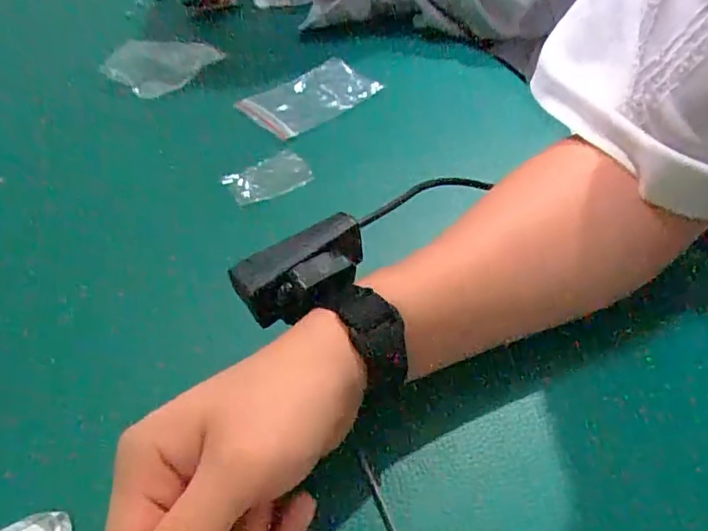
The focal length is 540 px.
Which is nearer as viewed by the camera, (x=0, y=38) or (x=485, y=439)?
(x=485, y=439)

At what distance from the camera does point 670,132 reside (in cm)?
28.4

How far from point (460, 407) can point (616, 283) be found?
0.390ft

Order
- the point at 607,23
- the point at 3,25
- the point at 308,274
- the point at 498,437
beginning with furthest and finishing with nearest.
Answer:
the point at 3,25 > the point at 607,23 > the point at 498,437 > the point at 308,274

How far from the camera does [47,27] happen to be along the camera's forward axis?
25.46 inches

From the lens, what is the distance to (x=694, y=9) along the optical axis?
25.5 centimetres

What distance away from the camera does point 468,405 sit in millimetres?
292

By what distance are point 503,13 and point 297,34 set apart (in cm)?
22.8

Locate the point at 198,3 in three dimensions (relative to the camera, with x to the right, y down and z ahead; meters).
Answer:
(-0.174, -0.294, 0.609)

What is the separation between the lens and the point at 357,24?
62.2 centimetres

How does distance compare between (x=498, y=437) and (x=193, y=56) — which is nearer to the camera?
(x=498, y=437)

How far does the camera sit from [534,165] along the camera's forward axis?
1.066 ft

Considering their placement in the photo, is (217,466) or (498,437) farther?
(498,437)

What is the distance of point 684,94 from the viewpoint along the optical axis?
0.889 ft

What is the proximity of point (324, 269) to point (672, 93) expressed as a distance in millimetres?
197

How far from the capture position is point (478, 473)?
11.08 inches

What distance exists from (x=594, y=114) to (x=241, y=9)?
45.0 cm

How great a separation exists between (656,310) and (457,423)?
13.9cm

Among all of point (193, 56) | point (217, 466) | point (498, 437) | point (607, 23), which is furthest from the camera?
point (193, 56)

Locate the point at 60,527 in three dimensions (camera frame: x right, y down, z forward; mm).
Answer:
(-138, 124, 255)

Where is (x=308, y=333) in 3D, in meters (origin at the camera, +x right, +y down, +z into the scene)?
(-0.021, 0.031, 0.247)

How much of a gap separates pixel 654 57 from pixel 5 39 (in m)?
0.73

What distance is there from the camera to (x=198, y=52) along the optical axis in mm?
515
